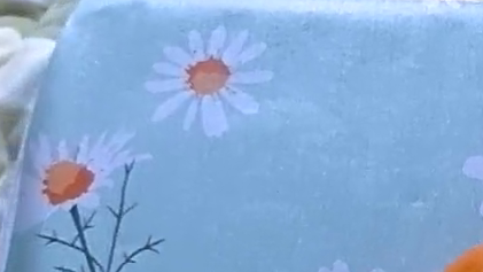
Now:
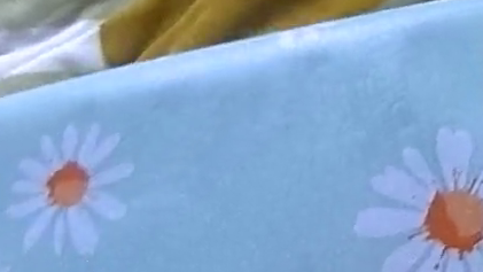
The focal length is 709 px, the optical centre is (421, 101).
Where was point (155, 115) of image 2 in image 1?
[301, 36]
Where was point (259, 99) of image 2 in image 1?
[399, 45]
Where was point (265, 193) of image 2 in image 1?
[390, 122]
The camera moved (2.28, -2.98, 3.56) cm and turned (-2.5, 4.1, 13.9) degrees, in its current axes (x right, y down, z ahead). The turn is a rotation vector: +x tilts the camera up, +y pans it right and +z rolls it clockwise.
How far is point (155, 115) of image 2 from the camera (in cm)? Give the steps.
In image 1: (301, 36)
Lens distortion: too large to triangulate
Depth by eye ~ 25.6 cm
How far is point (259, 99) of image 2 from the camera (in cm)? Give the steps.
In image 1: (399, 45)
Lens distortion: small
Corrected for the turn = (399, 45) rotated by (2.5, -4.1, -13.9) degrees = (332, 27)
Parallax in x = 332 - 259 = 73 px
Pixels from centre = 332 - 421 = -89 px
Depth = (focal length * move right - pixels from centre * move ahead) / parallax = (709 * 2.28 - (-89) * 3.56) / 73 = (1616.52 - (-316.84)) / 73 = 1933.36 / 73 = 26.5 cm
